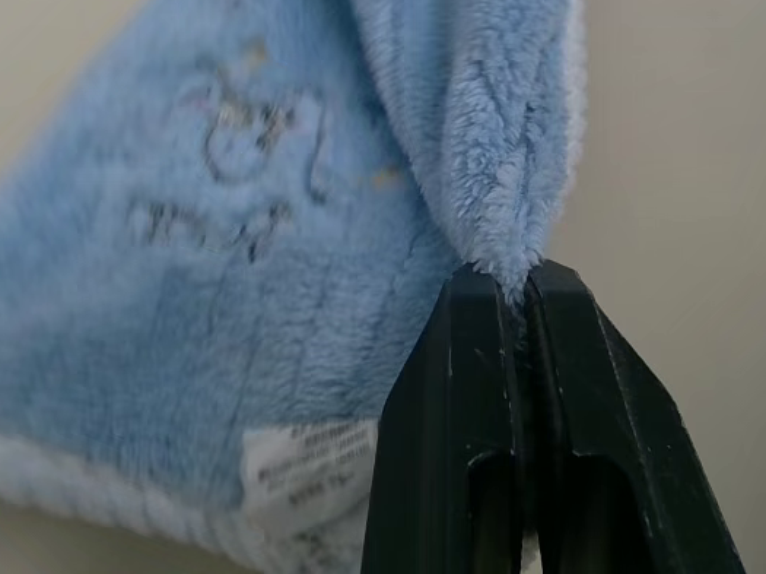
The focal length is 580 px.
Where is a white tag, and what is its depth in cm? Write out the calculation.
Pixel: (307, 475)
Opposite edges: (306, 426), (316, 525)
Size in the image = sqrt((316 - 306)^2 + (525 - 426)^2) = 100 px
Real size ≈ 1.4 cm
Depth = focal length * real size / size in the image = 580 * 1.4 / 100 = 8.1 cm
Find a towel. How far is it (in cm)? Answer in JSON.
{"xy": [331, 117], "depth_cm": 12.0}
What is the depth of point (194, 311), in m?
0.102
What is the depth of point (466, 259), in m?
0.087
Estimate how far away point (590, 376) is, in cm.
6.6
